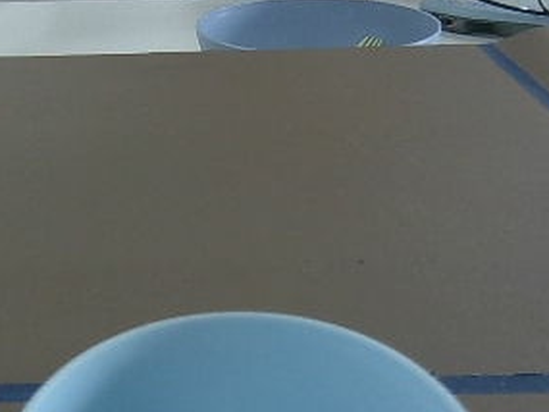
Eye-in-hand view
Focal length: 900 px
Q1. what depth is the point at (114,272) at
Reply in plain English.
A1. Approximately 34.8 centimetres.

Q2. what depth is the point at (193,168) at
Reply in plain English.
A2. Approximately 44.7 centimetres.

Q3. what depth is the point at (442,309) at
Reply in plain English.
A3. Approximately 33.1 centimetres.

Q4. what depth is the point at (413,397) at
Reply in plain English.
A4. Approximately 15.5 centimetres.

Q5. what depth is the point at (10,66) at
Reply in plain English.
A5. Approximately 60.8 centimetres.

